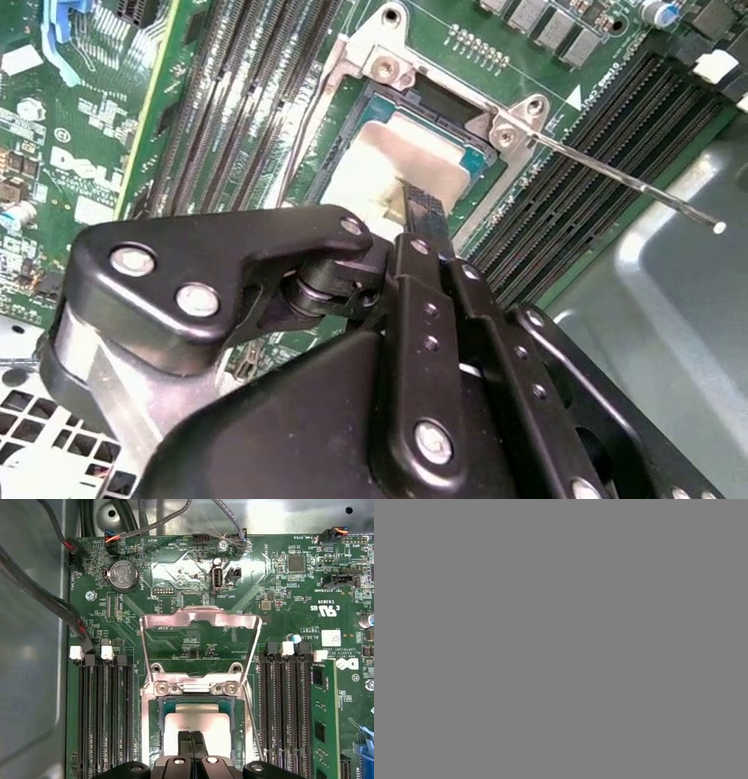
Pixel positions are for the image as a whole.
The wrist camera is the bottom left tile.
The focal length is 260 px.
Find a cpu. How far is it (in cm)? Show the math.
Pixel: (196, 724)
Edge pixels: (164, 728), (230, 731)
Span in the image = √((230 - 164)² + (731 - 728)²) = 66 px
Physical span ≈ 4.3 cm
Distance = focal length × physical span / span in the image = 260 × 4.3 / 66 = 16.9 cm
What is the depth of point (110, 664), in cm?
17.5
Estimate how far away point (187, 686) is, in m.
0.173
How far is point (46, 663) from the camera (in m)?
0.160
